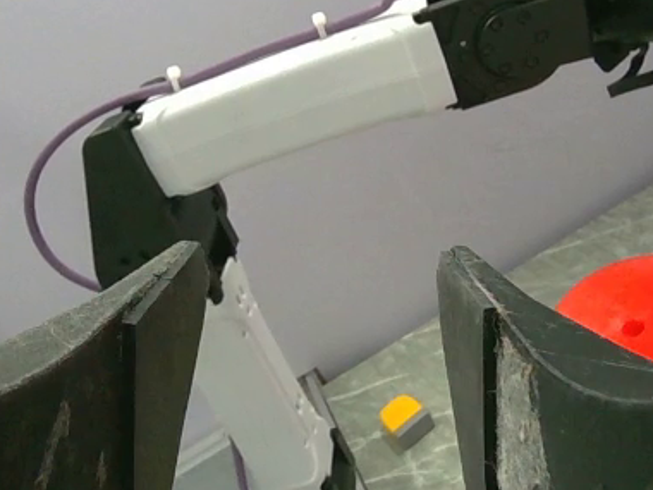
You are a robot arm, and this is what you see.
How far back from the lens is the small orange-and-grey block near (406, 418)? (Unit: centimeters)
73.2 cm.
depth from camera for the surface at (466, 14)
(Unit: centimeters)
34.0 cm.
Can you estimate how far the surface at (492, 186) is from the small orange-and-grey block near (406, 418)? (Unit: centimeters)
31.3 cm.
I'd like the distance from the camera to the surface at (16, 110). (Unit: centimeters)
68.6 cm.
Camera-to-surface at (255, 42) range? (Unit: centimeters)
71.8 cm.
Camera distance of the surface at (476, 269)? (Unit: centimeters)
12.6 cm.
How long would a straight line from the surface at (466, 14) to the surface at (476, 269) be? (Unit: centimeters)
25.2 cm.
Camera-to-surface at (492, 186) range? (Unit: centimeters)
85.7 cm.
